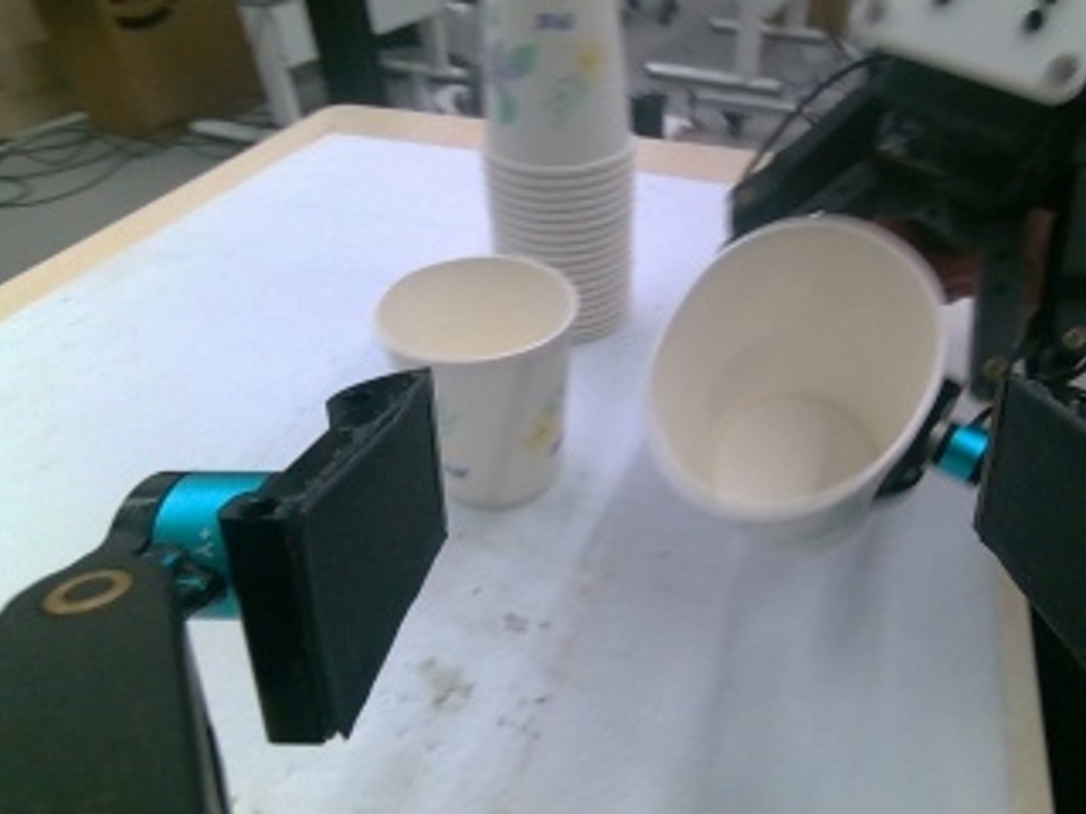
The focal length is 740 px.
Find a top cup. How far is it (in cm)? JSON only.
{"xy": [558, 100], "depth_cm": 30.9}
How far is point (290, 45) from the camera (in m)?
1.976
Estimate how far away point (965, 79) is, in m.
0.185
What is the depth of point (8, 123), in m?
2.136
